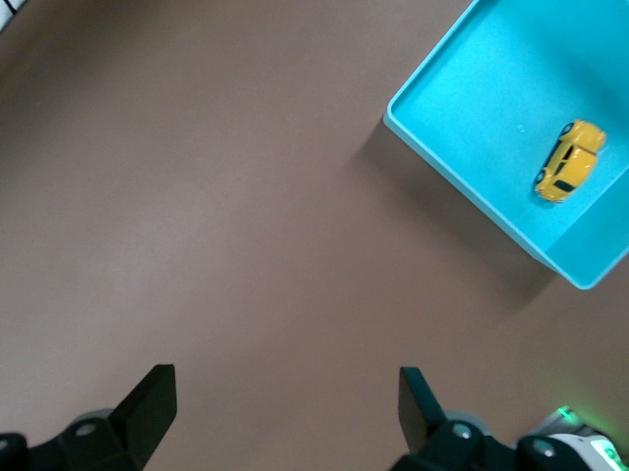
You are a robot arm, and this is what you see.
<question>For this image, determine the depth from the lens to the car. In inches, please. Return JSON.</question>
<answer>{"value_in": 18.8}</answer>
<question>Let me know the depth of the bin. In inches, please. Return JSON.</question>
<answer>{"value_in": 20.0}</answer>
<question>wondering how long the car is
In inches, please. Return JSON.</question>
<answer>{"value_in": 4.2}</answer>
